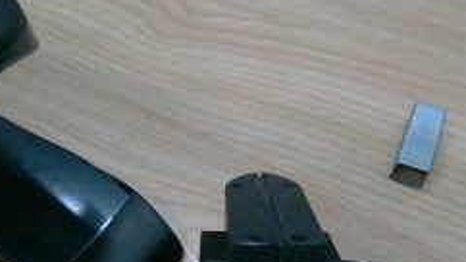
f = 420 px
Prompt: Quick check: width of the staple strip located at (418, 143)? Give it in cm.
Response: 1.3 cm

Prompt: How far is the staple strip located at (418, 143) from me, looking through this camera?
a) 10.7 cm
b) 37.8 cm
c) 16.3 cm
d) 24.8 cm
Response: c

